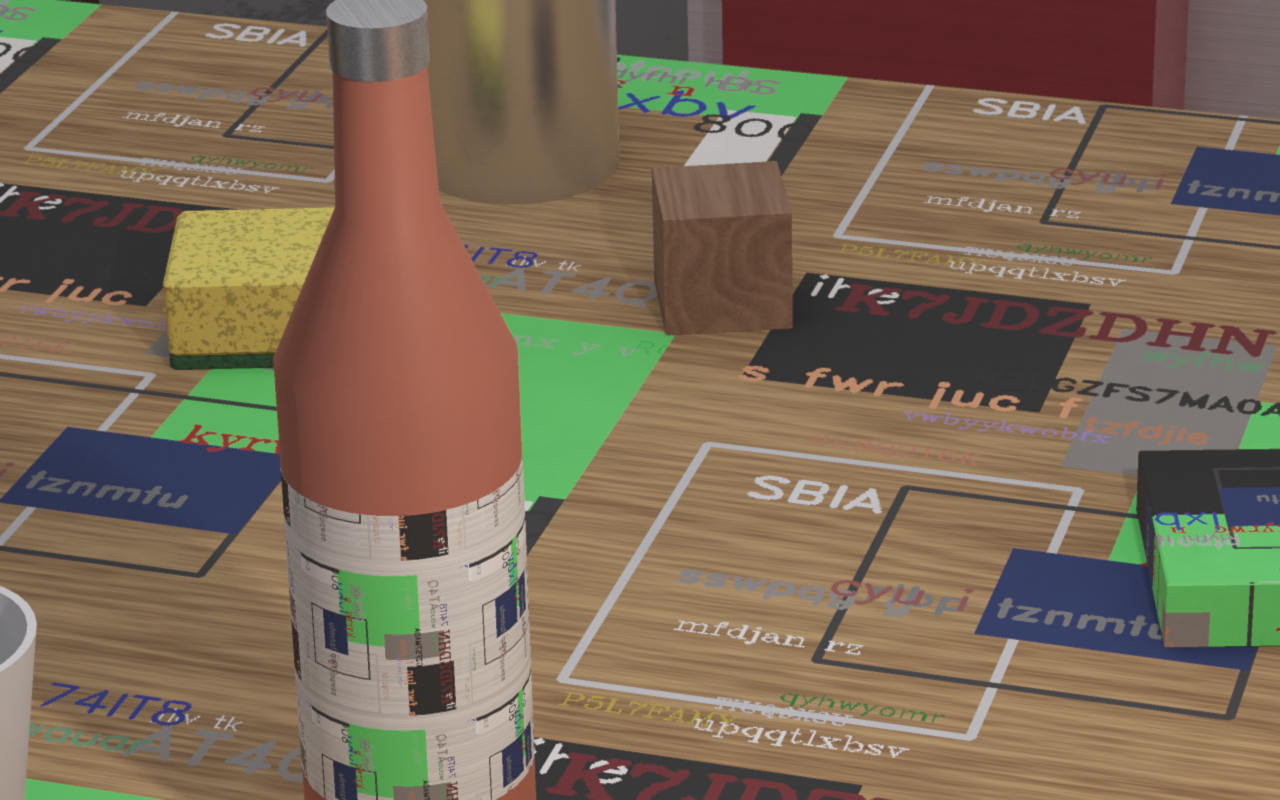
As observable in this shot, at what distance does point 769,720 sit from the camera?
1411 mm

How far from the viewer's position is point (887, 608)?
147.8 cm

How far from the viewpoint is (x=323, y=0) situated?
3724 mm

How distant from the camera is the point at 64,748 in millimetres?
1405

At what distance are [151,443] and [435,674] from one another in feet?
1.223

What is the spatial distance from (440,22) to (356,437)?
57.8 centimetres

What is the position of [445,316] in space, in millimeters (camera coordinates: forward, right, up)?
(1224, -59, 25)

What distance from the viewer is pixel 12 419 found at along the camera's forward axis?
1.628m

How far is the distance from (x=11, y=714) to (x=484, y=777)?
15.7cm

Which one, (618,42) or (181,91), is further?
(618,42)

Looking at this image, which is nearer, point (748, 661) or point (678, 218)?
point (748, 661)

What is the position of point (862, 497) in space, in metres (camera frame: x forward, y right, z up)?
(1.554, 0.086, -0.037)

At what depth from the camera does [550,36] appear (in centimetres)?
177.0

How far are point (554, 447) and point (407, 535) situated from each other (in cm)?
35.9

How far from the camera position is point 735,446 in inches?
62.73

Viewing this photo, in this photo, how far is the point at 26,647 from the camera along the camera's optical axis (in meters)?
1.311

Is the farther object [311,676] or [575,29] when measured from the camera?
[575,29]
